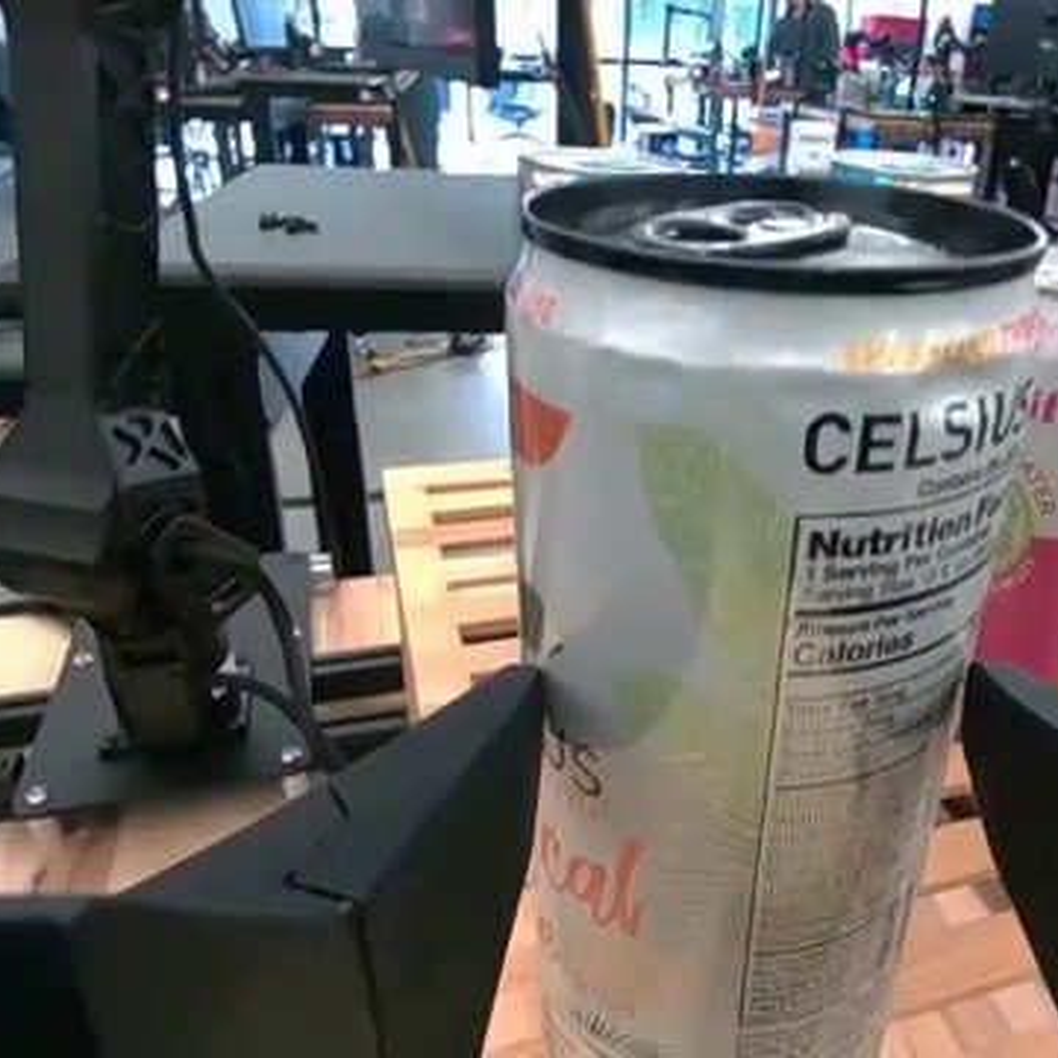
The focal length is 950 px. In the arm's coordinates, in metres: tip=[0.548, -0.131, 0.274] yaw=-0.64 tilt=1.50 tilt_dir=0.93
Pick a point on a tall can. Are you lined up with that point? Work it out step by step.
Tall can: pixel (771, 327)
Going straight down, the gripper lands at: (762, 695)
Gap right in the image ~ -0.004 m
Gap up in the image ~ -0.011 m (measured in the arm's xy plane; from this camera angle, the point appears above the landing spot)
Image right, in the arm's axes = (cos(yaw), sin(yaw)) = (cos(-0.64), sin(-0.64)) = (0.802, -0.597)
Image up, in the arm's axes = (-sin(yaw), cos(yaw)) = (0.597, 0.802)
Move = gap right * image right + gap up * image up = -0.004 * (0.802, -0.597) + (-0.011) * (0.597, 0.802) = (-0.010, -0.006) m
Goal = tip + move = (0.548, -0.131) + (-0.010, -0.006) = (0.538, -0.137) m
Length of the move = sqrt((-0.010)**2 + (-0.006)**2) = 0.012 m
Lined up (within 0.02 m)? 0.012 < 0.02, so yes
